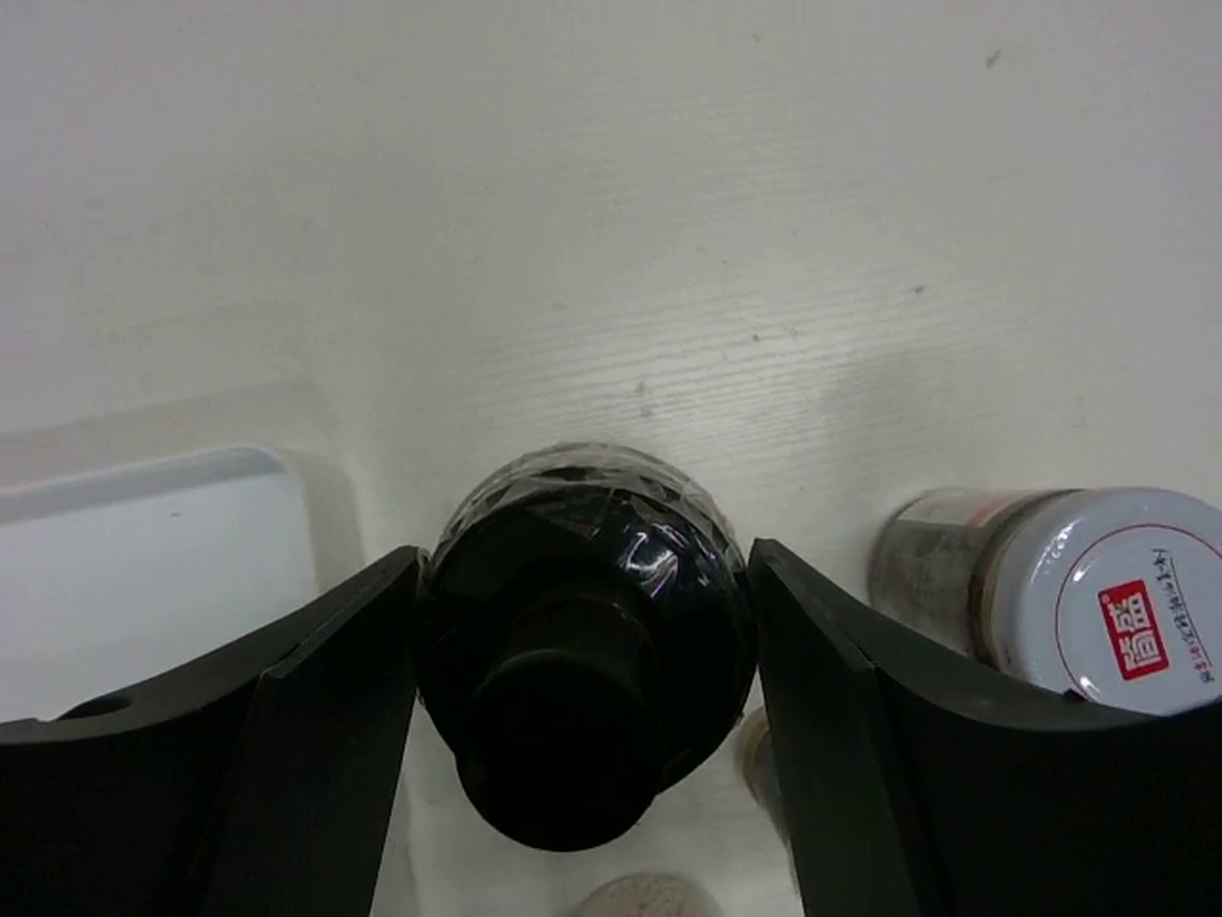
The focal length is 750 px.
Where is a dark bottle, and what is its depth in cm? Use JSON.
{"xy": [583, 629], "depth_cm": 9.9}
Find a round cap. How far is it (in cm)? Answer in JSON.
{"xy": [1104, 610], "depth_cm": 16.2}
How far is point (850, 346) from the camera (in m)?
0.26
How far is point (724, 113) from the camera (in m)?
0.26
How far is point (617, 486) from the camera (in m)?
0.13
